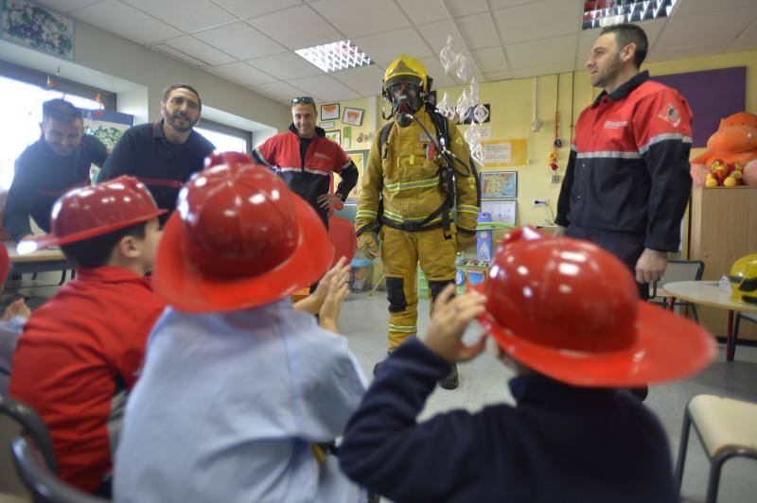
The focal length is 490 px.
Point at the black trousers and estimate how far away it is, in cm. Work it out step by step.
Location: (625, 254)
Edge pixels: (608, 232), (648, 392)
Size in the image = √((648 − 608)² + (392 − 232)²) = 165 px
Real size ≈ 68.0 cm
Depth = focal length × real size / size in the image = 490 × 68.0 / 165 = 201.9 cm
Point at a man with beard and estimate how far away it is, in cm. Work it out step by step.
Location: (629, 160)
Edge pixels: (624, 24), (641, 395)
Size in the image = √((641 − 624)² + (395 − 24)²) = 371 px
Real size ≈ 152.3 cm
Depth = focal length × real size / size in the image = 490 × 152.3 / 371 = 201.2 cm
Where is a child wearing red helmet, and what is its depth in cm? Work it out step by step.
Location: (90, 324)
Edge pixels: (67, 480), (113, 180)
Size in the image = √((113 − 67)² + (480 − 180)²) = 304 px
Real size ≈ 68.1 cm
Depth = focal length × real size / size in the image = 490 × 68.1 / 304 = 109.8 cm
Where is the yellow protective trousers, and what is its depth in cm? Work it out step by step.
Location: (407, 274)
Edge pixels: (390, 352), (426, 231)
Size in the image = √((426 − 390)² + (352 − 231)²) = 126 px
Real size ≈ 69.3 cm
Depth = focal length × real size / size in the image = 490 × 69.3 / 126 = 269.5 cm
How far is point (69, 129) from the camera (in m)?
2.756
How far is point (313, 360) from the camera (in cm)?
97.0
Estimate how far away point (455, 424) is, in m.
0.867
